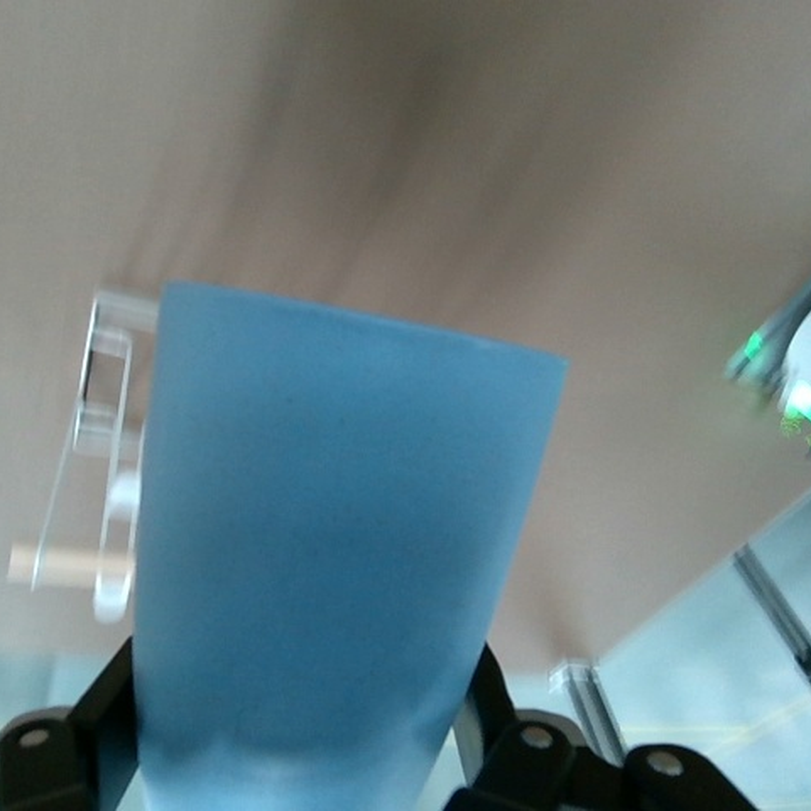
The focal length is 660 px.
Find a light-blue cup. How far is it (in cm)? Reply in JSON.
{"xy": [340, 457], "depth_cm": 9.4}
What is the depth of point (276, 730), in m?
0.110
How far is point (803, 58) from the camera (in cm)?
39.7
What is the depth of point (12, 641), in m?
0.696
